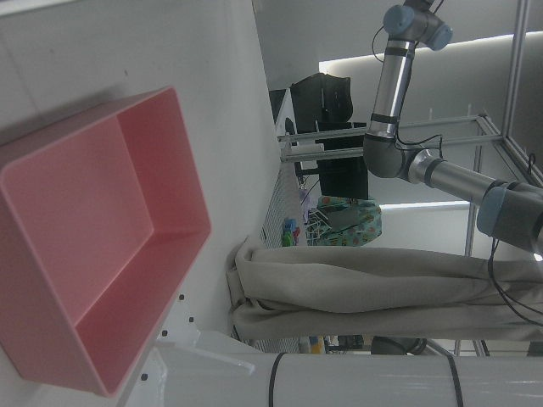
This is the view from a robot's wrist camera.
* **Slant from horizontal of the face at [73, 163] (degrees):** 1 deg
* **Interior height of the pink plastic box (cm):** 9.9 centimetres
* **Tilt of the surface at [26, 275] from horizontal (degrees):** 87 deg
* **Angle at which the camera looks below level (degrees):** 13 deg
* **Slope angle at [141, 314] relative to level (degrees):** 89 deg
